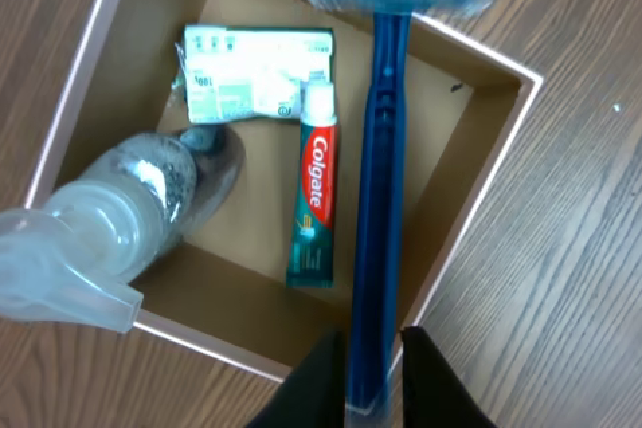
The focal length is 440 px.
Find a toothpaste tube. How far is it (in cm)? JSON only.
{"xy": [310, 260], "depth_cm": 29.5}
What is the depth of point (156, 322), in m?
0.211
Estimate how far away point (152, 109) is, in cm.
26.4
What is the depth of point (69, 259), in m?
0.139
